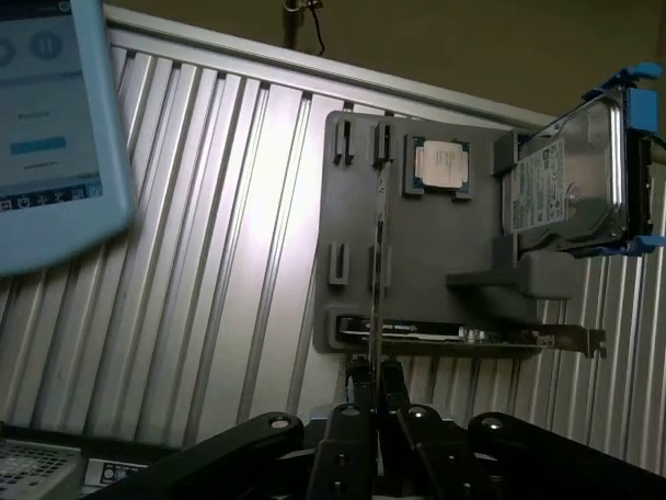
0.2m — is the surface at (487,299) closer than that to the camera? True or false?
False
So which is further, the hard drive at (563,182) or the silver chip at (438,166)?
silver chip
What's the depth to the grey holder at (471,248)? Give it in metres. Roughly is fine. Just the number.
0.39
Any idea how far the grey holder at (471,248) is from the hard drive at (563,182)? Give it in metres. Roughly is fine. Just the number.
0.11
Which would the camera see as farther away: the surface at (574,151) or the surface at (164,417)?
surface at (164,417)
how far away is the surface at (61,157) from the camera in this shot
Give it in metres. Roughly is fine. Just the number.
0.33
